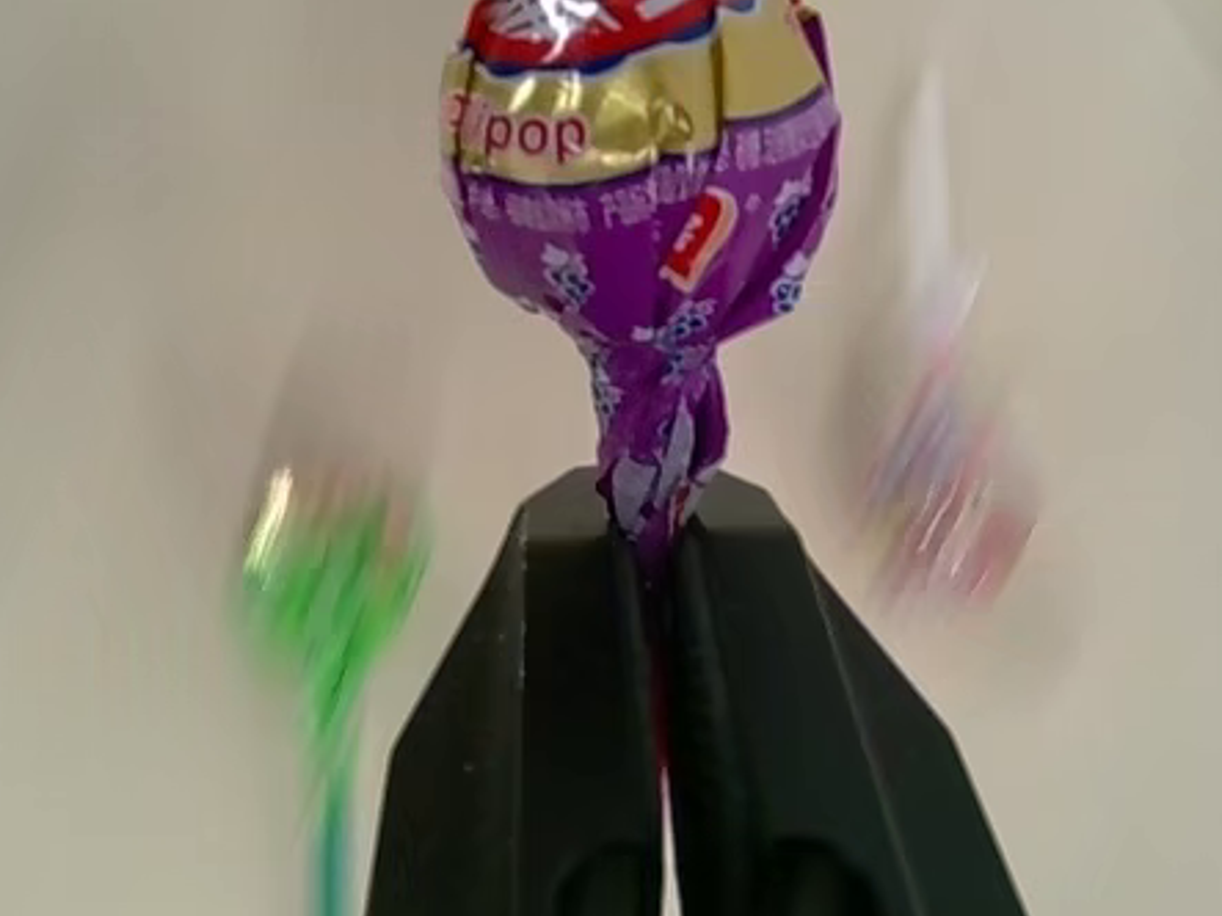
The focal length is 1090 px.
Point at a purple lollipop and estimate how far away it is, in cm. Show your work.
Pixel: (641, 142)
Edge pixels: (441, 133), (797, 304)
Size in pixels = sqrt((797 - 441)^2 + (304 - 133)^2) = 395 px
Real size ≈ 2.8 cm
Depth = focal length * real size / size in pixels = 1090 * 2.8 / 395 = 7.7 cm
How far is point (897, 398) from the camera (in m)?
0.187
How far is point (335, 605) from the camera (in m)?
0.168
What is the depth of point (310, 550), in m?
0.169
